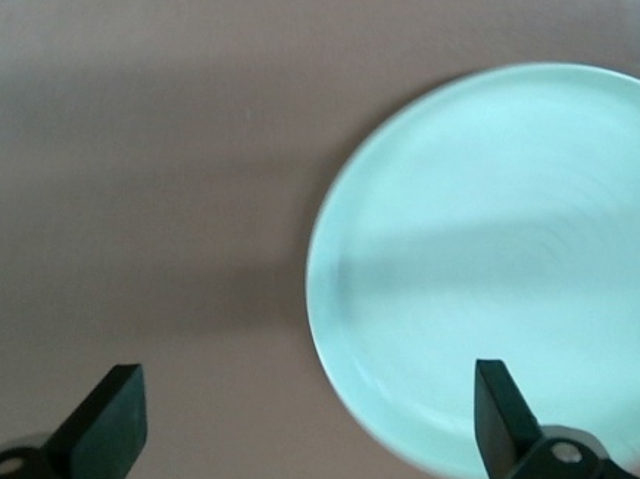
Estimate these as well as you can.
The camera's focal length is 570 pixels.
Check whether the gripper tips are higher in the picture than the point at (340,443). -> Yes.
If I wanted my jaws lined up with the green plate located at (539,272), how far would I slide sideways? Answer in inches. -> Maybe 3.7 in to the right.
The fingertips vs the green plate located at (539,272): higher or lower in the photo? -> In the photo, the fingertips appear lower than the green plate located at (539,272).
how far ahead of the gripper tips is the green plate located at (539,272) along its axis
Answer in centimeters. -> The green plate located at (539,272): 8.5 cm.
